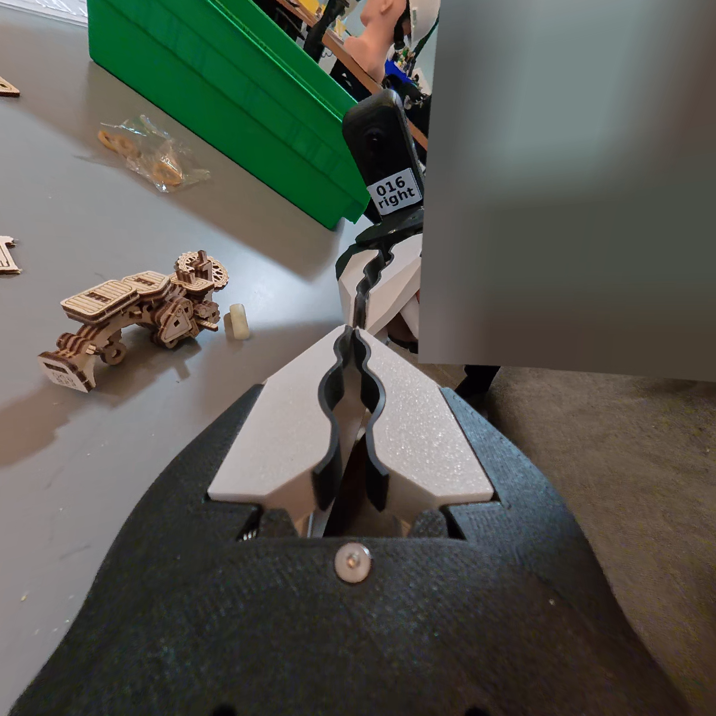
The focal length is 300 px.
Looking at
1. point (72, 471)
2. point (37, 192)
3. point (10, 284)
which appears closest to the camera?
point (72, 471)

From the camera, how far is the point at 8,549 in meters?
0.10

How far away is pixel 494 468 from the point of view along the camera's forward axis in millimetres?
70

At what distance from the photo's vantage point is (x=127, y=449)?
13.1 cm

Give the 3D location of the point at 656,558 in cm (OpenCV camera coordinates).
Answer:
(11.7, 7.8, 11.8)

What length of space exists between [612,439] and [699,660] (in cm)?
7.3

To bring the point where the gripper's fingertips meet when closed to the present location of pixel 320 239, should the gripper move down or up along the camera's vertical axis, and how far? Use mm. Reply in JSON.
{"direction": "up", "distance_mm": 124}

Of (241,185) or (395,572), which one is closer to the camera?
(395,572)

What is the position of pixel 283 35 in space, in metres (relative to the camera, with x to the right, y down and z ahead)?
(-0.096, -0.416, 0.388)

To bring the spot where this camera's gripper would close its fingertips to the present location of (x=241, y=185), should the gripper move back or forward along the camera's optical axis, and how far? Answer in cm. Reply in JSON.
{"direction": "forward", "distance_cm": 16.0}

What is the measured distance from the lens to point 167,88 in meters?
0.29

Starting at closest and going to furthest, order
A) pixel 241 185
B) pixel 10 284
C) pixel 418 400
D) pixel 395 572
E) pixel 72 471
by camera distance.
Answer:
pixel 395 572
pixel 418 400
pixel 72 471
pixel 10 284
pixel 241 185

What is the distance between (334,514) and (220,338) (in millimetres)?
128

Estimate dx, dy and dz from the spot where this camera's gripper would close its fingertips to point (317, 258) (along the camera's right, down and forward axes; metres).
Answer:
(-0.043, -0.092, 0.170)

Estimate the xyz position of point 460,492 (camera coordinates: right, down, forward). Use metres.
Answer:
(0.022, 0.029, 0.065)

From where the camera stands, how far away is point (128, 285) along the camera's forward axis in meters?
0.13

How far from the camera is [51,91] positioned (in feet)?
0.73

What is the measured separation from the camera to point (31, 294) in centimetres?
14.2

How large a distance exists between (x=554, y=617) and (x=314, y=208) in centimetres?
39.2

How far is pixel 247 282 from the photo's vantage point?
236mm

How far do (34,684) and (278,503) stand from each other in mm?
39

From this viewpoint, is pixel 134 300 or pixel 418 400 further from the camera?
pixel 134 300

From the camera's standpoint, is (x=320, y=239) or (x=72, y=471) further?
(x=320, y=239)

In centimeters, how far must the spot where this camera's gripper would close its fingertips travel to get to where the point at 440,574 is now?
11.6

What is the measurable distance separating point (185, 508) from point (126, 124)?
11.58 inches

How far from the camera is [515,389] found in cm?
19.6

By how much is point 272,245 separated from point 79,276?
15.5cm
